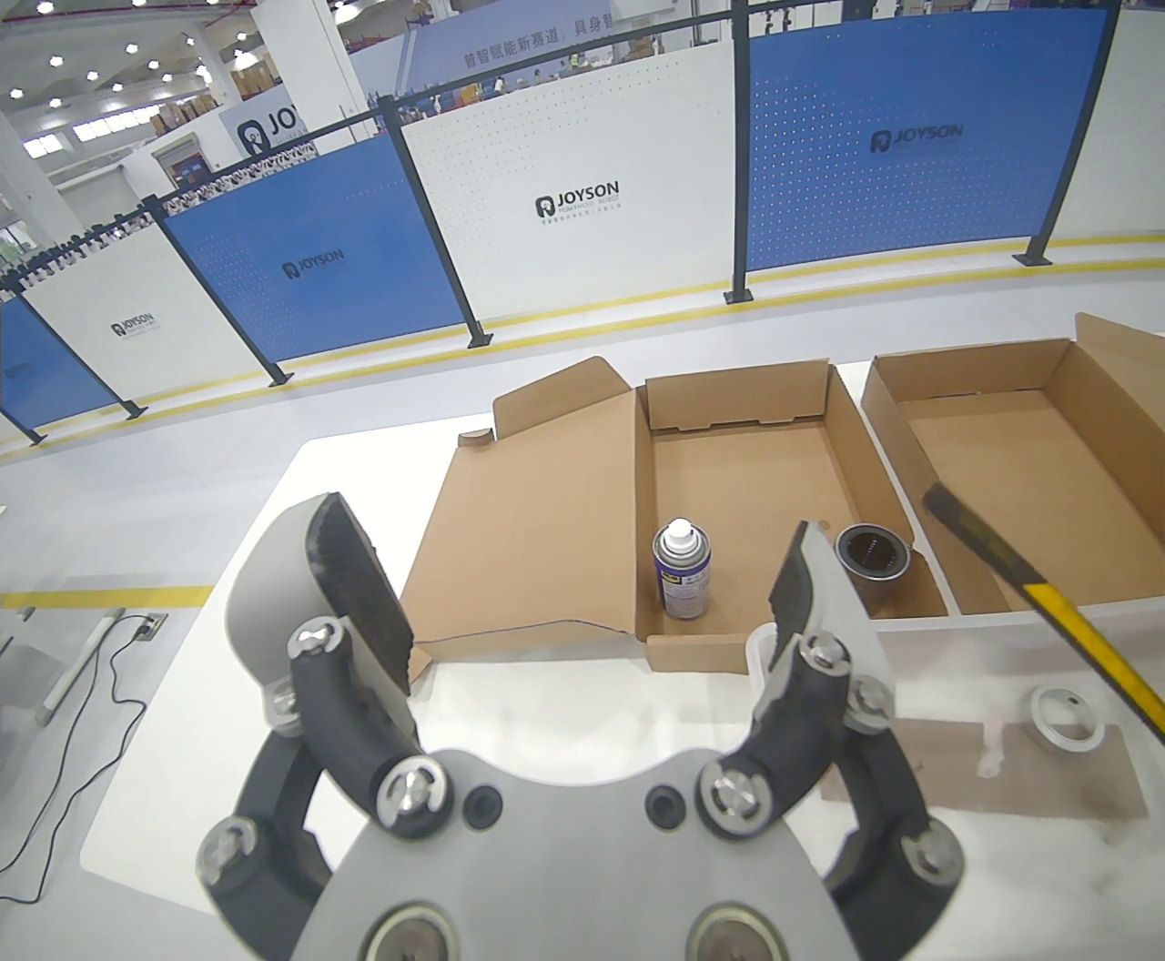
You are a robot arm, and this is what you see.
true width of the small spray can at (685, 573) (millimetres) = 43
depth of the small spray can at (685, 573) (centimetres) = 32.8
